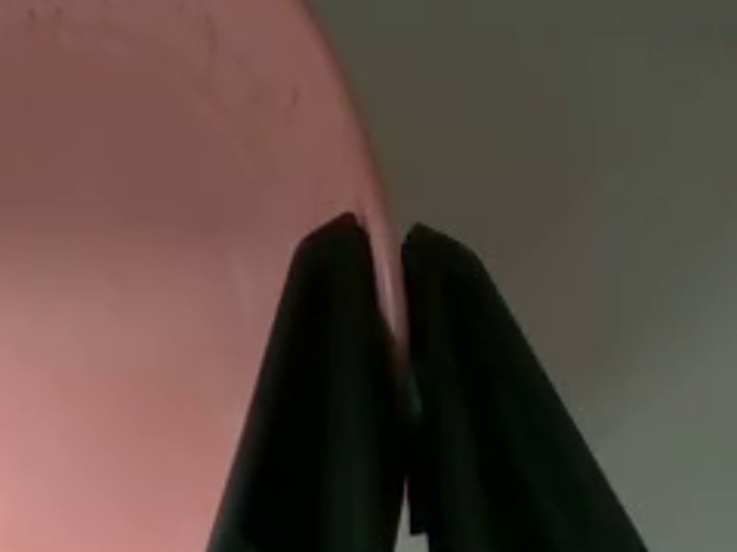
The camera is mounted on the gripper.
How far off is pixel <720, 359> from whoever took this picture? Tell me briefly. Roughly 9 inches.
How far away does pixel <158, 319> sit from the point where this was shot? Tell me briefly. 6 inches from the camera.
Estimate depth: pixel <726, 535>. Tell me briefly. Depth: 8 inches.
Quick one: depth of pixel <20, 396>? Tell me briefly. Around 7 inches.
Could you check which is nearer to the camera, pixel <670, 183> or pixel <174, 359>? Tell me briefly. Pixel <174, 359> is the nearer one.
